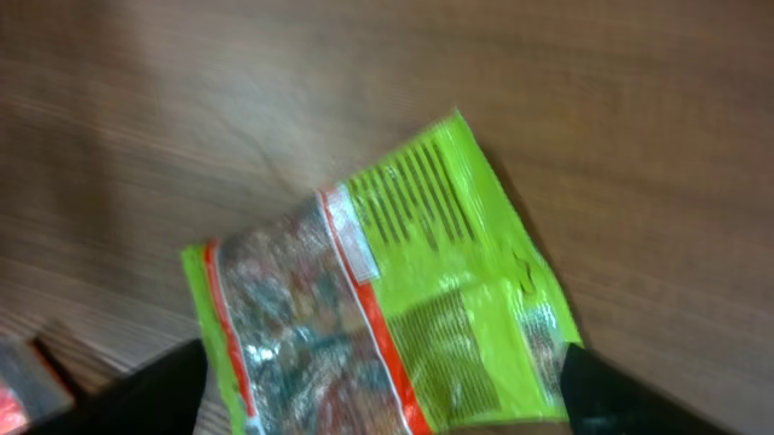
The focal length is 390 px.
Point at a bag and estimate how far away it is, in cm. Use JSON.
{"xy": [388, 326], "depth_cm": 19.6}
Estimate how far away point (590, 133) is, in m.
0.194
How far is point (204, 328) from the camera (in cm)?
21.7
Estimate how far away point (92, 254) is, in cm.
23.8
